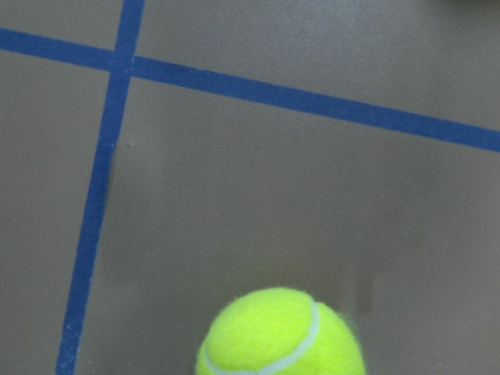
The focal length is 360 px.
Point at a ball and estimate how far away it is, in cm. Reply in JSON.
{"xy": [273, 331], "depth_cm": 13.1}
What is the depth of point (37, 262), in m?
0.182
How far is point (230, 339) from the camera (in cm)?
13.4
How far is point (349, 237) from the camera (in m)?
0.180
